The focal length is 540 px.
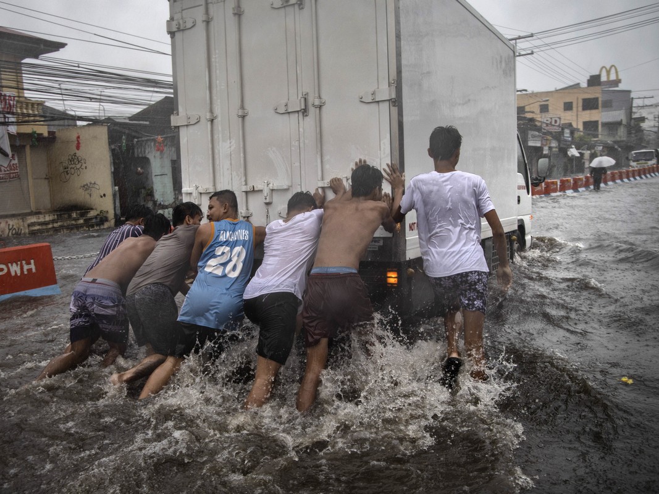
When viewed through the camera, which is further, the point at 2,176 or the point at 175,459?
the point at 2,176

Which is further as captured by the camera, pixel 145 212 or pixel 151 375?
pixel 145 212

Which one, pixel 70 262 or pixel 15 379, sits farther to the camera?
pixel 70 262

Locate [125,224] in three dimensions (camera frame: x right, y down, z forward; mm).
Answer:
(-1937, -213, 5047)

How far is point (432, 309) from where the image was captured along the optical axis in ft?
14.5

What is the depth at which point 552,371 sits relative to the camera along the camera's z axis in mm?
4054

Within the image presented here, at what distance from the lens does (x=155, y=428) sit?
3.32 metres

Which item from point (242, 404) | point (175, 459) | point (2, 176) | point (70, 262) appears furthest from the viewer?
point (2, 176)

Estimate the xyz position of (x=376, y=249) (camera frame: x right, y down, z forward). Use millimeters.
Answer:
(357, 21, 4112)

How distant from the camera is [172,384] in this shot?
12.6ft

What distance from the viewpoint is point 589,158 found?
43.3m

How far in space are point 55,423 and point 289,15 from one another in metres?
3.45

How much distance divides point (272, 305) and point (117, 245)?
1947 mm

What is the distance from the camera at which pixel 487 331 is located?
17.3ft

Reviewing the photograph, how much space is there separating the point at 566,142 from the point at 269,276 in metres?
42.4

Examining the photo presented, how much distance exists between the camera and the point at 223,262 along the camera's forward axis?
389 centimetres

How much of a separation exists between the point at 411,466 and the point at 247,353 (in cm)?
215

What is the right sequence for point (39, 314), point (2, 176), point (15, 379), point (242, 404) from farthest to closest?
point (2, 176), point (39, 314), point (15, 379), point (242, 404)

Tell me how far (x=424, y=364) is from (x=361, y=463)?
1.32 metres

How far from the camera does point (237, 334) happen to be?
4.14 m

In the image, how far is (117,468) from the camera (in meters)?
2.80

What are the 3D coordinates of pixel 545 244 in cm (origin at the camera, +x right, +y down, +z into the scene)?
(434, -4, 1091)

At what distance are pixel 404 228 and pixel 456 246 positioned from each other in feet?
1.59
